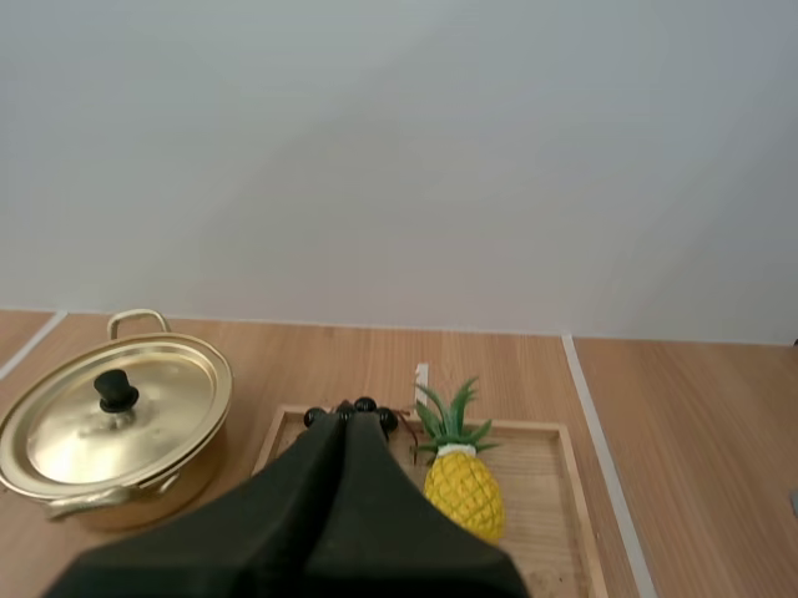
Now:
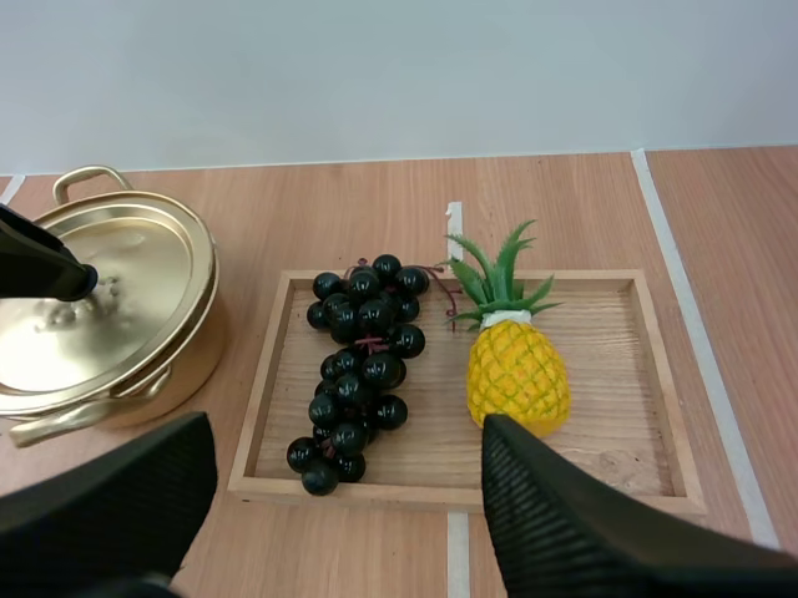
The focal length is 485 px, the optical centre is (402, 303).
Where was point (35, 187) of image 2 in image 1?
[77, 323]
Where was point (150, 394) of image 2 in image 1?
[161, 490]
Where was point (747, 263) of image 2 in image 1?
[649, 427]
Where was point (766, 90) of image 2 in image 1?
[651, 300]
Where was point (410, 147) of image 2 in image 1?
[391, 319]
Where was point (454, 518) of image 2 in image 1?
out of view
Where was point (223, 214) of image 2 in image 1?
[232, 358]
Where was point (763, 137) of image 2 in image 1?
[658, 334]
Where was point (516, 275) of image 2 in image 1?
[467, 421]
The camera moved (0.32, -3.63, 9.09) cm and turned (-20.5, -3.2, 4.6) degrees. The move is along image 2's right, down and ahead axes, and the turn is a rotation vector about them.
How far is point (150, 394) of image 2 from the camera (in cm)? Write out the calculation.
Match in image 1: (161, 490)
Lens distortion: small
With the camera's turn undone = (161, 490) rotated by (20.5, 3.2, -4.6) degrees = (217, 322)
Parallax in y = 322 - 394 = -72 px
Pixels from centre = 322 - 303 = 19 px
Depth = (focal length × move down - pixels from centre × move ahead) / parallax = (485 × (-3.63) - 19 × 9.09) / (-72) = (-1760.55 - 172.71) / (-72) = -1933.26 / (-72) = 26.9 cm
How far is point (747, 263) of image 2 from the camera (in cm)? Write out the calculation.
Match in image 1: (649, 427)
Lens distortion: small
With the camera's turn undone = (649, 427) rotated by (20.5, 3.2, -4.6) degrees = (681, 230)
Parallax in x = 681 - 747 = -66 px
Pixels from centre = 681 - 402 = 279 px
Depth = (focal length × move right - pixels from centre × move ahead) / parallax = (485 × 0.32 - 279 × 9.09) / (-66) = (155.2 - 2536.11) / (-66) = -2380.91 / (-66) = 36.1 cm
